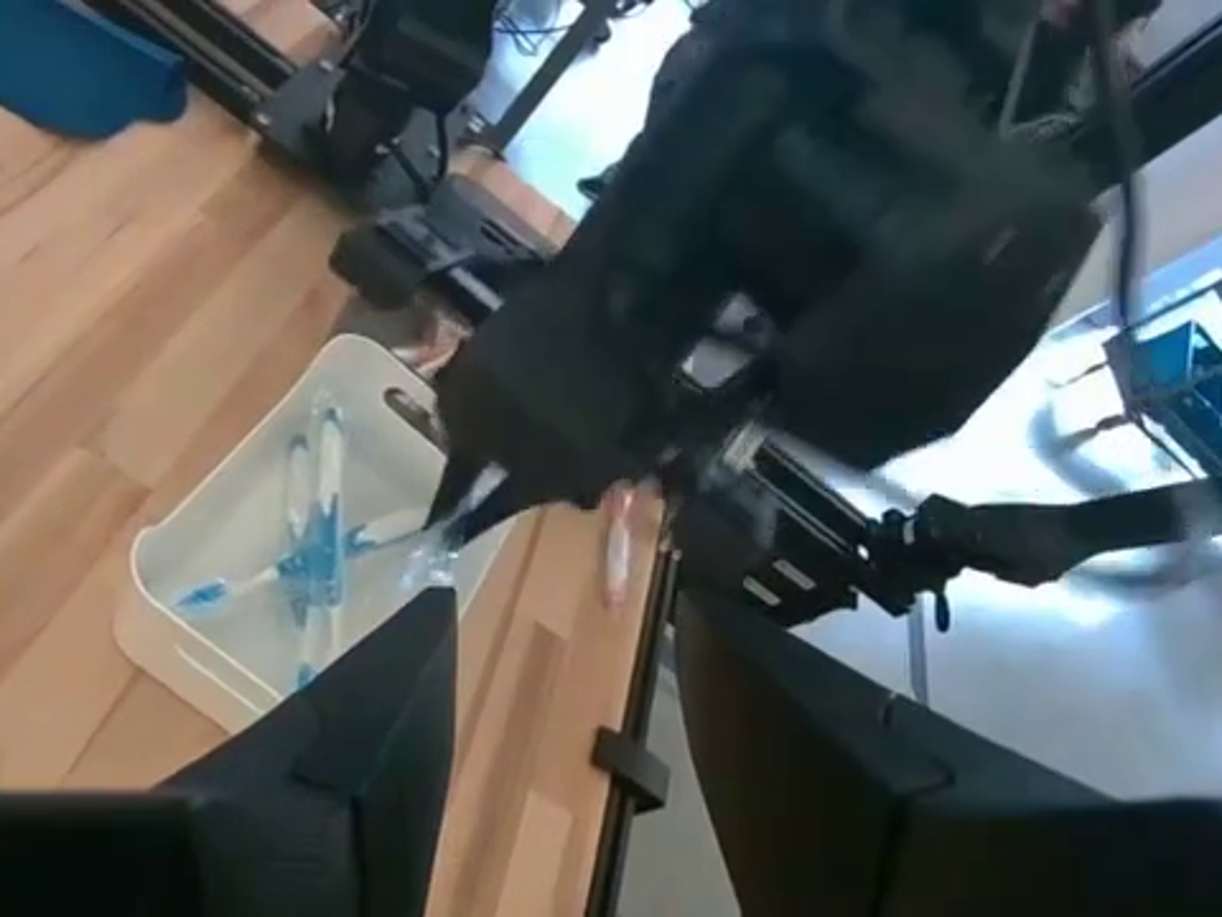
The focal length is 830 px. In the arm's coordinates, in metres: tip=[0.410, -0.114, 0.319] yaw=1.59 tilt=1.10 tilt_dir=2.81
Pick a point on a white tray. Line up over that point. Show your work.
White tray: at (220, 658)
Going straight down, the gripper lands: below the image
Gap right in the image ≈ 0.014 m
Gap up in the image ≈ 0.091 m
Image right, in the arm's axes = (cos(yaw), sin(yaw)) = (cos(1.59), sin(1.59)) = (-0.019, 1.000)
Image up, in the arm's axes = (-sin(yaw), cos(yaw)) = (-1.000, -0.019)
Move = gap right × image right + gap up × image up = 0.014 × (-0.019, 1.000) + 0.091 × (-1.000, -0.019) = (-0.091, 0.012) m
Target = tip + move = (0.410, -0.114) + (-0.091, 0.012) = (0.319, -0.102) m
Distance to move = √((-0.091)² + 0.012²) = 0.092 m
Lined up to begin with (within 0.02 m)? 0.092 ≥ 0.02, so no
